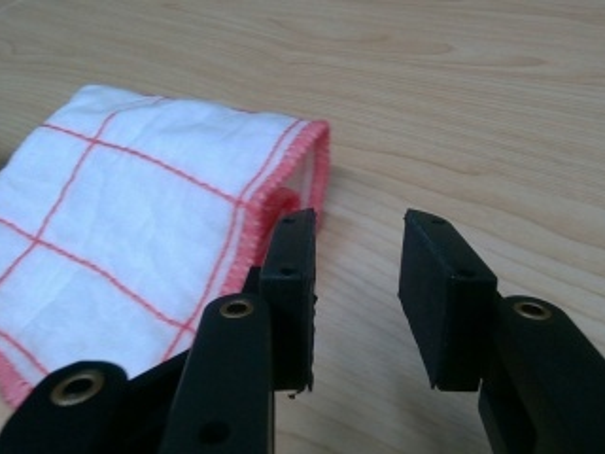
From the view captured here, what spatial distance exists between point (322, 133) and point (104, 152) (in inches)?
3.52

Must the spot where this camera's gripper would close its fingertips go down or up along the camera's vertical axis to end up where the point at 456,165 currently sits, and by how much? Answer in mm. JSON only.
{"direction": "up", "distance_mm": 35}

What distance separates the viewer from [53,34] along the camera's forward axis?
14.10 inches

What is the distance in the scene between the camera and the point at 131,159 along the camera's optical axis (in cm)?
16.2

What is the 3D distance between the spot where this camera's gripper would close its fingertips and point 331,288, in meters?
0.041

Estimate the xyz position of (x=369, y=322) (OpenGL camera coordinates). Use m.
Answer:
(0.023, -0.033, -0.139)

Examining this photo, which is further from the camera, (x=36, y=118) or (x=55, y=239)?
(x=36, y=118)

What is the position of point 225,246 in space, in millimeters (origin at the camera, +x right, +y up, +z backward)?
(-25, -7, -138)

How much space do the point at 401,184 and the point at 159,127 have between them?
0.337ft

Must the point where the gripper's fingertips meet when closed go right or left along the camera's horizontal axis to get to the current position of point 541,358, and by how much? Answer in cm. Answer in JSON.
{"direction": "right", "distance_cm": 2.2}

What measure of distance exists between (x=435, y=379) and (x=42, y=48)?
0.397 m

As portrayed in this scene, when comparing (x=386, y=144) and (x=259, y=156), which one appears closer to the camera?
(x=259, y=156)

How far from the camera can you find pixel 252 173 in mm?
143

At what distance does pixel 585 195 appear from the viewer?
0.509ft

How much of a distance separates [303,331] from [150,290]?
81mm

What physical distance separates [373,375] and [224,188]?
79mm

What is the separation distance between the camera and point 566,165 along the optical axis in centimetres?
16.6

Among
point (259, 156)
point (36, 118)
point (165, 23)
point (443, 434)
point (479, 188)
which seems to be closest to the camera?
point (443, 434)

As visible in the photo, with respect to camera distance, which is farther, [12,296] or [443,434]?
[12,296]

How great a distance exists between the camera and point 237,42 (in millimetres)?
288

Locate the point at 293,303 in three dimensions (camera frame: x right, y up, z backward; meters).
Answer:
(-0.001, -0.014, -0.075)

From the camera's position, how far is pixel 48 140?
18.2cm

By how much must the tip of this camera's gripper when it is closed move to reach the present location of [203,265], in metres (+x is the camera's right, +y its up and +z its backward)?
(-0.046, -0.004, -0.026)

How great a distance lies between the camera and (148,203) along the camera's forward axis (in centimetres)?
15.2

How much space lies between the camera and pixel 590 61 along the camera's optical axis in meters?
0.206

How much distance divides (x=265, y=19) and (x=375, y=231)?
0.216 m

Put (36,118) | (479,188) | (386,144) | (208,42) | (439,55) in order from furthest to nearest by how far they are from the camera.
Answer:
1. (208,42)
2. (36,118)
3. (439,55)
4. (386,144)
5. (479,188)
